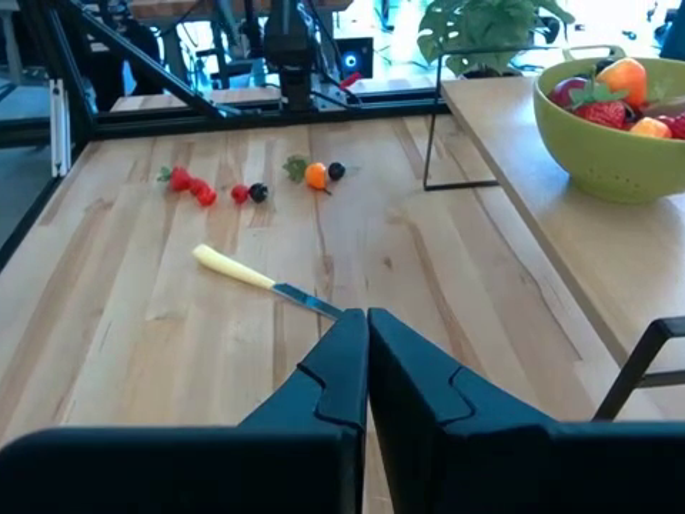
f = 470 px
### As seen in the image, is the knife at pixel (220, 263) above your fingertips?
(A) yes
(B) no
(A)

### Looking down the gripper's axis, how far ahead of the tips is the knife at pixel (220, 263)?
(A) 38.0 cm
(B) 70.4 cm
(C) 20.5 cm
(A)

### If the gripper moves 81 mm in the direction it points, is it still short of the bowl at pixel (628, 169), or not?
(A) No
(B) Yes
(B)

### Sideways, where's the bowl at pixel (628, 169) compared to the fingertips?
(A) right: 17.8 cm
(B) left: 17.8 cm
(A)

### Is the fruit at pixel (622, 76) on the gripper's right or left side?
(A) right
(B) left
(A)

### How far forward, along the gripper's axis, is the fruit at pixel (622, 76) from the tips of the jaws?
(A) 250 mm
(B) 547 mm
(A)

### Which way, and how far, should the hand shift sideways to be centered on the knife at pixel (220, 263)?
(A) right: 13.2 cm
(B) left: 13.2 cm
(B)

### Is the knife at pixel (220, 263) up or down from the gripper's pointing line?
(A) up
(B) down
(B)

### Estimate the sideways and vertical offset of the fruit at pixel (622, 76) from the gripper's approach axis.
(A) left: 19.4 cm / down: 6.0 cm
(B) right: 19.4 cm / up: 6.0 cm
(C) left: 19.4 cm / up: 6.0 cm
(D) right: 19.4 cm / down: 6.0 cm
(B)

